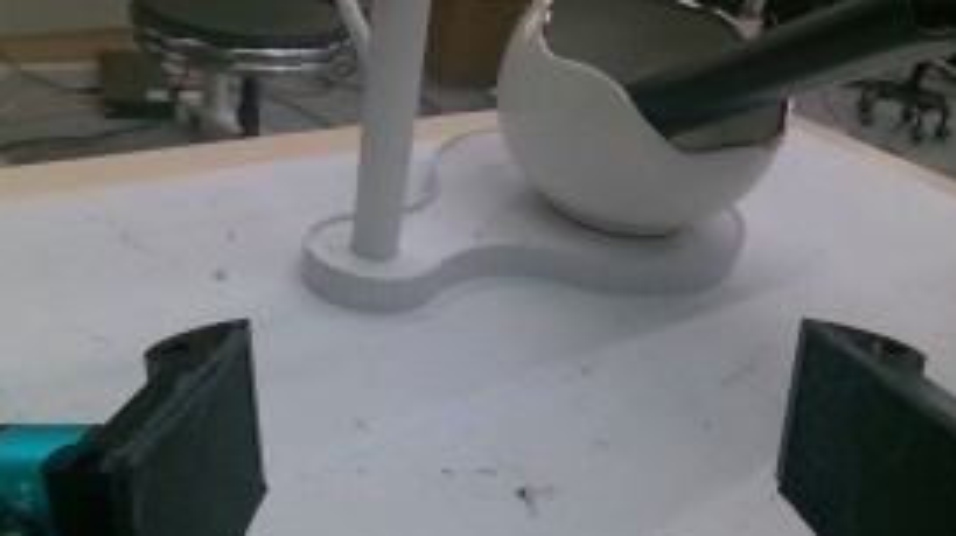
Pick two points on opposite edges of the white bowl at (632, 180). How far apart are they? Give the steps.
Physical span: about 12.8 cm
Edge pixels: (532, 3), (735, 206)
Span in pixels = sqrt((735 - 532)^2 + (206 - 3)^2) = 287 px
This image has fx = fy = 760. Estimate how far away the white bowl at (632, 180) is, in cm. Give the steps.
Distance from the camera = focal length * physical span / span in pixels = 760 * 12.8 / 287 = 33.9 cm
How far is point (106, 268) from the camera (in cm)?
30.2
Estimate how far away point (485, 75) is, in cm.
245.9
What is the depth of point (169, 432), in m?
0.08
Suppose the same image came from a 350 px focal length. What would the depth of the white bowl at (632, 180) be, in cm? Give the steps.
Distance from the camera = focal length * physical span / span in pixels = 350 * 12.8 / 287 = 15.6 cm
